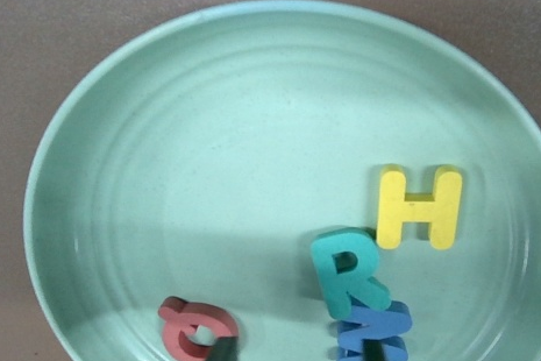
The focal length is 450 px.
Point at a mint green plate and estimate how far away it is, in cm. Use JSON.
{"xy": [234, 134], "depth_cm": 16.6}
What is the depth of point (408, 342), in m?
0.203
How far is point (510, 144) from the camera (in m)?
0.149
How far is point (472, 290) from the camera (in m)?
0.189
